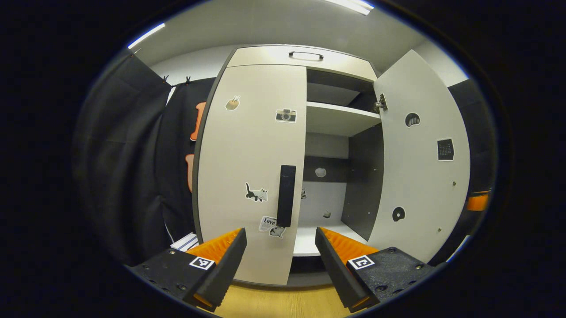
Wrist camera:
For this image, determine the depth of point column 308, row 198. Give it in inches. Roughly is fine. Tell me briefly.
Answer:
Point column 308, row 198 is at a depth of 25 inches.
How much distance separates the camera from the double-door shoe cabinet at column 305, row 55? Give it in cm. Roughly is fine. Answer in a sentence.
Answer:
From the lens, the double-door shoe cabinet at column 305, row 55 is about 35 centimetres away.
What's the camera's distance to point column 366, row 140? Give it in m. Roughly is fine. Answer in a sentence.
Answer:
Point column 366, row 140 lies at roughly 0.46 metres from the camera.
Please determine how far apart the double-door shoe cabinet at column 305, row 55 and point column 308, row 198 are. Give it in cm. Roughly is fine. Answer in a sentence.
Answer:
In the real scene, the double-door shoe cabinet at column 305, row 55 and point column 308, row 198 are separated by 67 centimetres, point to point.
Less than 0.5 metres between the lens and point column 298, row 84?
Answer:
Yes.
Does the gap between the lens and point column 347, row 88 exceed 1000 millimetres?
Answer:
No.
